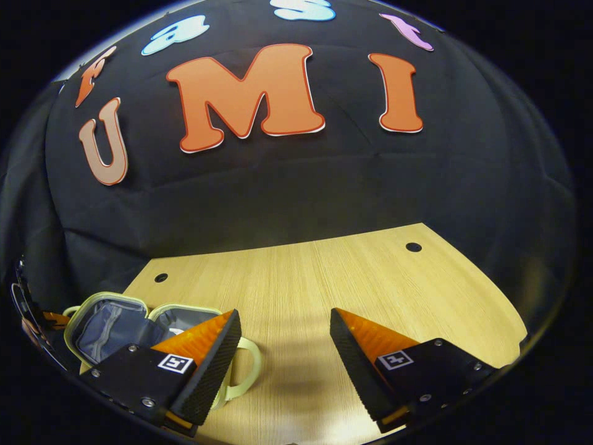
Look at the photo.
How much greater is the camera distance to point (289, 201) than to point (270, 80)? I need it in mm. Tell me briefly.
That's about 210 mm.
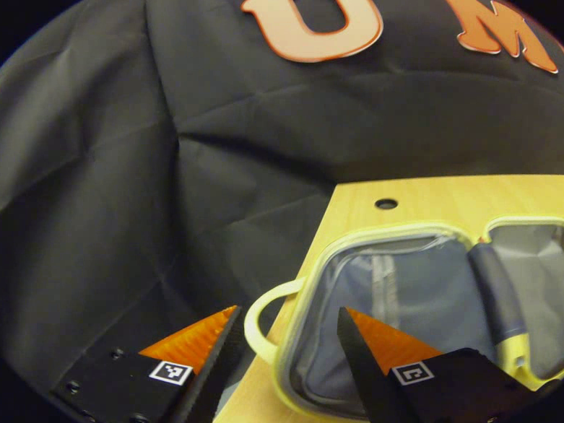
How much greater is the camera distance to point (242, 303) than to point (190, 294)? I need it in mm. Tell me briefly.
That's about 152 mm.
